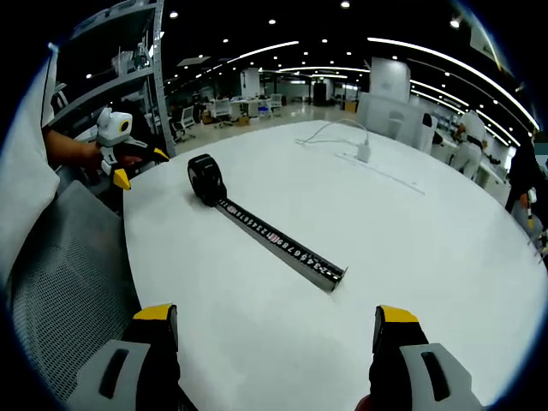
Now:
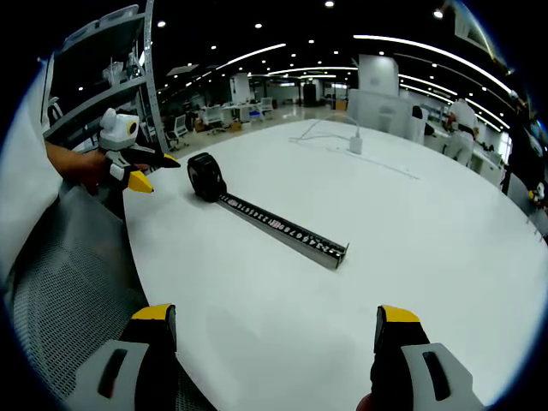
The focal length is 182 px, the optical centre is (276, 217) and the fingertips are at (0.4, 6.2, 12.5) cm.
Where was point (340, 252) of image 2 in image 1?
[338, 275]
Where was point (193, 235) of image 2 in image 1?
[190, 237]
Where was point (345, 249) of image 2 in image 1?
[343, 272]
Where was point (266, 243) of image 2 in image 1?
[263, 256]
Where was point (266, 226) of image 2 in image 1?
[264, 239]
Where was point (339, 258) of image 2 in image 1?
[336, 281]
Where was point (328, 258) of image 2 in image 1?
[325, 280]
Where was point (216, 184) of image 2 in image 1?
[216, 189]
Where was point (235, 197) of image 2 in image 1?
[234, 204]
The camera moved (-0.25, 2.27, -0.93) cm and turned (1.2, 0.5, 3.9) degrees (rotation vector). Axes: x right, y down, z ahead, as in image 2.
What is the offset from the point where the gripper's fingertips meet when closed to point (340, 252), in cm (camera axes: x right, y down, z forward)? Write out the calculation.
Same point in image 1: (338, 275)
Lens distortion: too large to triangulate
Depth ~ 19.5 cm
Right of the camera ~ 7.3 cm
Down from the camera ~ 3.9 cm
Offset = (right, down, depth) - fingertips = (7.3, 3.9, 19.5) - (0.4, 6.2, 12.5) = (6.9, -2.3, 7.0) cm
Is that point where the fingertips would close? no
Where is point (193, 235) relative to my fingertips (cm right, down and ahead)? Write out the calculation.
Same point in image 1: (190, 237)
Lens distortion: too large to triangulate
Depth ~ 25.0 cm
Right of the camera ~ -12.4 cm
Down from the camera ~ 2.6 cm
Offset = (right, down, depth) - fingertips = (-12.4, 2.6, 25.0) - (0.4, 6.2, 12.5) = (-12.8, -3.6, 12.5) cm
Is that point where the fingertips would close? no
